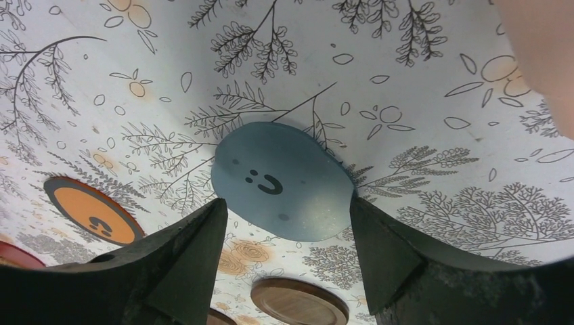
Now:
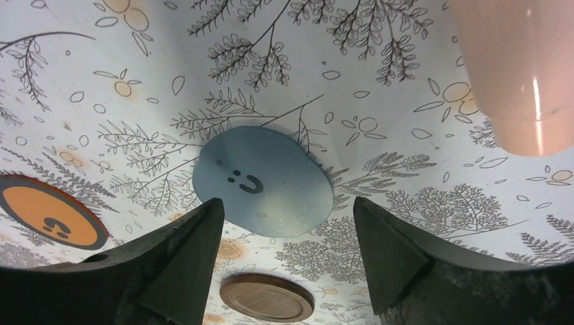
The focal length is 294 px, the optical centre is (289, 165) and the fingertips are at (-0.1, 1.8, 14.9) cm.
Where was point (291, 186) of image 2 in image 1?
[311, 186]
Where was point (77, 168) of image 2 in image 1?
[109, 169]
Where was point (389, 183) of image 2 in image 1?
[422, 183]
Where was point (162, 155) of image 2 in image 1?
[181, 155]
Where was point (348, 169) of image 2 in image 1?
[373, 167]
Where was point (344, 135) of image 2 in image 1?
[364, 128]
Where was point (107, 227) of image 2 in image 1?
[142, 227]
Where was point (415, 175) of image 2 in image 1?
[453, 172]
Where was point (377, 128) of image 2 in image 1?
[402, 118]
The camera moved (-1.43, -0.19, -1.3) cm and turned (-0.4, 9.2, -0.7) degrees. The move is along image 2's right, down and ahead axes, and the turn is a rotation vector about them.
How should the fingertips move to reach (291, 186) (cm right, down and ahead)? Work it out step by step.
Same point in image 1: (311, 186)
Lens distortion: small
With the camera's turn undone = (311, 186) rotated by (0.4, -9.2, 0.7) degrees = (263, 184)
Parallax in x = 263 - 291 = -28 px
Pixels from centre = 263 - 289 = -26 px
Depth = (focal length * move right - pixels from centre * move ahead) / parallax = (294 * (-1.43) - (-26) * (-1.3)) / (-28) = (-420.42 - 33.8) / (-28) = -454.22 / (-28) = 16.2 cm
Right of the camera = (x - centre x) * depth / focal length = (291 - 289) * 16.2 / 294 = 0.1 cm
Down from the camera = (y - centre y) * depth / focal length = (186 - 165) * 16.2 / 294 = 1.2 cm
From the fingertips = (right, down, depth) - fingertips = (0.1, 1.2, 16.2) - (-0.1, 1.8, 14.9) = (0.2, -0.6, 1.3) cm
Would closing now pinch that exact spot? maybe
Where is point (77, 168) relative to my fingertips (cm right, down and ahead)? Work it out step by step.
Same point in image 1: (109, 169)
Lens distortion: small
With the camera's turn undone = (109, 169) rotated by (0.4, -9.2, 0.7) degrees = (36, 165)
Parallax in x = 36 - 77 = -41 px
Pixels from centre = 36 - 289 = -253 px
Depth = (focal length * move right - pixels from centre * move ahead) / parallax = (294 * (-1.43) - (-253) * (-1.3)) / (-41) = (-420.42 - 328.9) / (-41) = -749.32 / (-41) = 18.3 cm
Right of the camera ≈ -13.4 cm
Down from the camera ≈ 0.1 cm
From the fingertips = (right, down, depth) - fingertips = (-13.4, 0.1, 18.3) - (-0.1, 1.8, 14.9) = (-13.3, -1.7, 3.4) cm
Would closing now pinch that exact spot? no
